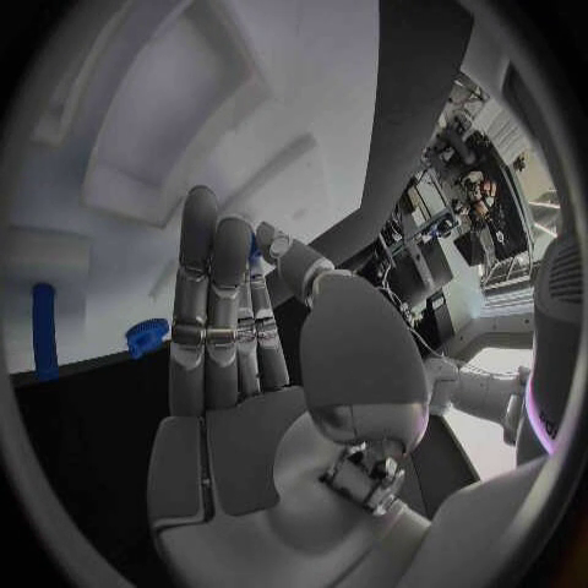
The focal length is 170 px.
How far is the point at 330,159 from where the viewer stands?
10.9 centimetres

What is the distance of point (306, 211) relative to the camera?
0.159 m

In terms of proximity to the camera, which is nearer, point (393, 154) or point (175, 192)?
point (175, 192)

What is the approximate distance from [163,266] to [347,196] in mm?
196

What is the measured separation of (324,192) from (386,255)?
1086 mm

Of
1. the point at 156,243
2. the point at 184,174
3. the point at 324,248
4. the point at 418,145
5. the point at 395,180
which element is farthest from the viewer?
the point at 324,248

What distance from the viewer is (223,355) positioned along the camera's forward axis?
0.081 metres

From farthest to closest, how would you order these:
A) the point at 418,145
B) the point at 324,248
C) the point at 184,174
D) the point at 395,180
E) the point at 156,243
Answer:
the point at 324,248, the point at 395,180, the point at 418,145, the point at 156,243, the point at 184,174

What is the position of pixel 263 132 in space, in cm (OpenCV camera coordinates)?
(-1.3, -6.6, 6.9)

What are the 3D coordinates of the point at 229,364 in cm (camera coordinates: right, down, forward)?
(-3.2, 3.0, 8.2)

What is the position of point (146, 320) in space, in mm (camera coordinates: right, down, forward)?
(-179, 27, 157)

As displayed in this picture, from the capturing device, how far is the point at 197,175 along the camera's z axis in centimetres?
6.8

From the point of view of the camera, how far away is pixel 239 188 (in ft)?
0.300

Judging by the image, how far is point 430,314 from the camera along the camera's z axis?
8.279 ft

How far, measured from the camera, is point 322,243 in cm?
29.8

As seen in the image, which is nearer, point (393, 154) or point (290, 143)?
point (290, 143)

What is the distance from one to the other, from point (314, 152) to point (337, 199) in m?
0.082

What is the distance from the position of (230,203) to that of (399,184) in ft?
0.923

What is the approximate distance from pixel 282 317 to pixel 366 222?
1.498m

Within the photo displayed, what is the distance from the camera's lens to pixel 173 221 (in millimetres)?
82

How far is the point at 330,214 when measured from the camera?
0.197 metres

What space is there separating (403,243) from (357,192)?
1116 mm

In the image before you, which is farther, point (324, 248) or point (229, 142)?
point (324, 248)
